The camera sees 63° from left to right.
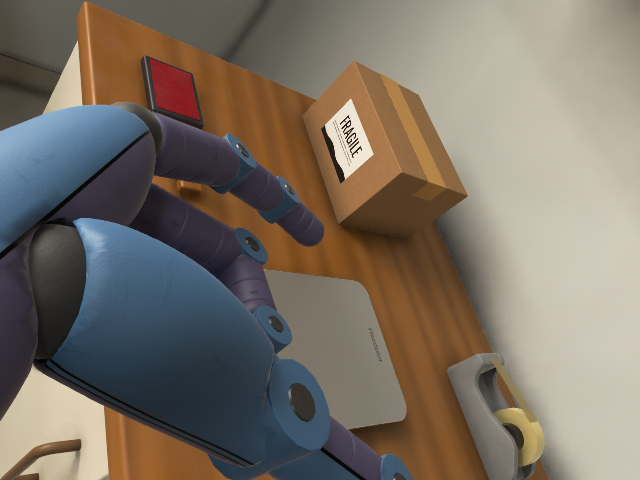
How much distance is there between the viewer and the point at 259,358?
0.100m

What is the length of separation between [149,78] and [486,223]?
551 millimetres

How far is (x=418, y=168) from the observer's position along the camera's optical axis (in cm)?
66.5

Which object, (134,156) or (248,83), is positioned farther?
(248,83)

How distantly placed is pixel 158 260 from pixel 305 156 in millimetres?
659

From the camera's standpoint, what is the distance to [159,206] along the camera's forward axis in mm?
152

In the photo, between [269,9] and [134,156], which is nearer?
[134,156]

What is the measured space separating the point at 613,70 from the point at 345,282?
0.493m

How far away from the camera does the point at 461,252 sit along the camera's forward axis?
0.867 metres

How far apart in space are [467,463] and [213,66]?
600 millimetres

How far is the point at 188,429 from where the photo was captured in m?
0.095

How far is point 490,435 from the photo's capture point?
62.1 centimetres

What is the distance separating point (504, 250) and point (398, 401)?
0.360m

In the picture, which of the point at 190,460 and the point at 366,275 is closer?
the point at 190,460

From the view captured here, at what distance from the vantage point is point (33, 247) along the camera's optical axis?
8.0 cm

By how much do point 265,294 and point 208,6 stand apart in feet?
4.635

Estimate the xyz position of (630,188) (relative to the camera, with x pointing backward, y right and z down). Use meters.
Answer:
(-0.691, 0.414, -0.069)

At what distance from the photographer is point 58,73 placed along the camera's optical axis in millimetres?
1437

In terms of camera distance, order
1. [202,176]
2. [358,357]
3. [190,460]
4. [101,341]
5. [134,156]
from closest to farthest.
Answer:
[101,341]
[134,156]
[202,176]
[190,460]
[358,357]

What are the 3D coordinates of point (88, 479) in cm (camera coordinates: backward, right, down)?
(-43.5, -19.5, 20.1)

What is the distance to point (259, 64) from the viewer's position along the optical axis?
4.630ft

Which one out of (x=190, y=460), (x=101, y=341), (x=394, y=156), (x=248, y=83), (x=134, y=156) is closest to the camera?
(x=101, y=341)

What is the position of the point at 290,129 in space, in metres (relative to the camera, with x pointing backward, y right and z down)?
(-0.749, -0.043, -0.160)
